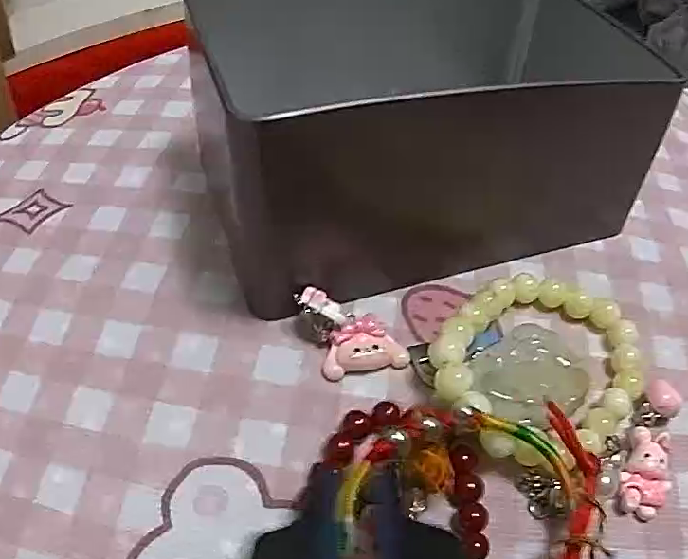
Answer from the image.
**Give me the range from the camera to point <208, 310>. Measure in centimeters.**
~17.0 cm

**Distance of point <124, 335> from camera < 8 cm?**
no

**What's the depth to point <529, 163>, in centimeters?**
~15.8 cm

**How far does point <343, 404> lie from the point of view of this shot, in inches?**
~6.0 in

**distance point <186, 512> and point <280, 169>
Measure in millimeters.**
~83 mm

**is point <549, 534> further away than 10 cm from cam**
yes

